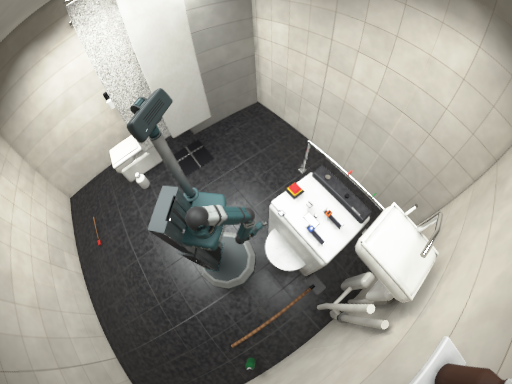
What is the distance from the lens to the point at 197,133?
2.979 meters

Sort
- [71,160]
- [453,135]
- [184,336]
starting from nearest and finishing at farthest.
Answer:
[453,135]
[184,336]
[71,160]

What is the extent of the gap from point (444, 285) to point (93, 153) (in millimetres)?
4081

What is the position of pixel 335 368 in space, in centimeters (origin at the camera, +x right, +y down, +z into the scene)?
(46.3, 102.8, 80.8)

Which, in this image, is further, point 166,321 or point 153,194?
point 153,194

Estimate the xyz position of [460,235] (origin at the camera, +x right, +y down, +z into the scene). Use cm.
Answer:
(130.4, 27.7, 81.0)

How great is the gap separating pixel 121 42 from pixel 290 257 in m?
2.430

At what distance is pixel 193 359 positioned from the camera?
1.504 metres

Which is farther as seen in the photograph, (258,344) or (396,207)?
(258,344)

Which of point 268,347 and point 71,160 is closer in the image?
point 268,347

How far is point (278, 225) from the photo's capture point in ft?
5.315

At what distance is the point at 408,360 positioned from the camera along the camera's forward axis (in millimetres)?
448

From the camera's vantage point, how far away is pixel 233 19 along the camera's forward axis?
1.888 m

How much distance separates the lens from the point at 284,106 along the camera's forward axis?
280.4cm

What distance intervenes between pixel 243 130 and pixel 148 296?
2.559 m

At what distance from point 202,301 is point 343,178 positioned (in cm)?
220.6

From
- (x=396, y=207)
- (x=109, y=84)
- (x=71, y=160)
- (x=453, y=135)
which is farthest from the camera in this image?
(x=71, y=160)

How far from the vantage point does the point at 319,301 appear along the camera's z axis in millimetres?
1774

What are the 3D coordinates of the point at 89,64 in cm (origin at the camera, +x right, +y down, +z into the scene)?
(-205.1, -157.1, 155.8)

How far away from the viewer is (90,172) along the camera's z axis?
2.593m

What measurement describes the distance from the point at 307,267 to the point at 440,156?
1.548 m

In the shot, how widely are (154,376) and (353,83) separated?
368.4cm

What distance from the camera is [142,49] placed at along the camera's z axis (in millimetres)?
1270
